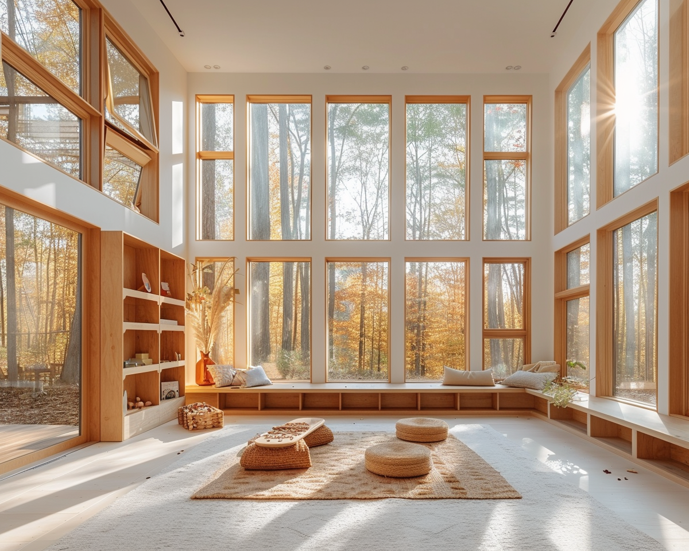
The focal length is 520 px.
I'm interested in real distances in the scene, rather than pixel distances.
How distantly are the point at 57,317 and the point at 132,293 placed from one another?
878 mm

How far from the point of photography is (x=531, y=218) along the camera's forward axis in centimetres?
780

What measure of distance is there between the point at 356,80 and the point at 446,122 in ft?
4.99

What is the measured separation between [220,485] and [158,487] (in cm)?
45

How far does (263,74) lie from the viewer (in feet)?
25.9

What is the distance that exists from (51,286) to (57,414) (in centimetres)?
116

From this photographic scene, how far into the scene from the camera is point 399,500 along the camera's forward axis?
138 inches

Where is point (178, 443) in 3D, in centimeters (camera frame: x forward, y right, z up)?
(524, -167, -170)

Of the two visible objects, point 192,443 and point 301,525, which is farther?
point 192,443

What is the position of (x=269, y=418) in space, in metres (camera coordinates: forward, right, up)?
(6.80, -0.98, -1.88)

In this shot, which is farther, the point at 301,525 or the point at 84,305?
the point at 84,305

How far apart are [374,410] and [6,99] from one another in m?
5.41

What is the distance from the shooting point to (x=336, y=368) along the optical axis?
7773 millimetres

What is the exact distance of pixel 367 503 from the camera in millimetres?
3439

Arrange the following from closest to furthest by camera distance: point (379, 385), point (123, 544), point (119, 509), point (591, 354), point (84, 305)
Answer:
point (123, 544), point (119, 509), point (84, 305), point (591, 354), point (379, 385)

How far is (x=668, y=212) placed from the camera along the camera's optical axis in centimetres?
464

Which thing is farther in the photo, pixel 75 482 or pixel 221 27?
pixel 221 27

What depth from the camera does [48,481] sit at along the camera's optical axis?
3.91 m

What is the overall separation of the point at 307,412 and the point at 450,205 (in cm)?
375

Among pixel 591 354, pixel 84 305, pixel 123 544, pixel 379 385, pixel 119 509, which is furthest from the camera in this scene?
pixel 379 385

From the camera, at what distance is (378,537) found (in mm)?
2891

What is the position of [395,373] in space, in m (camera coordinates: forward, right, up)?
(7.65, 0.76, -1.45)

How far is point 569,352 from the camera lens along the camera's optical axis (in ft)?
23.6
